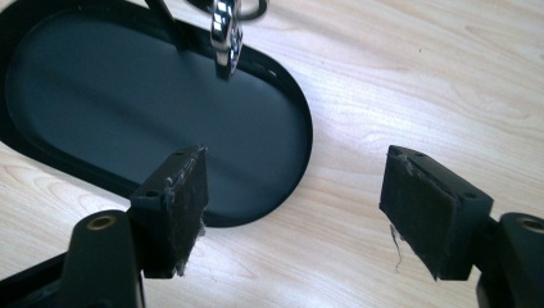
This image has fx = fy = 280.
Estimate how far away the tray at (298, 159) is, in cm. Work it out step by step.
Physical span ≈ 16.0 cm
Opposite edges: (115, 192), (178, 21)
Span in the image = √((178 - 115)² + (192 - 21)²) = 182 px
Depth = focal length × physical span / span in the image = 280 × 16.0 / 182 = 24.6 cm
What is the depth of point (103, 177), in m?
0.251
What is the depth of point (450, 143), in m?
0.258
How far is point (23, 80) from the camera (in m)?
0.262
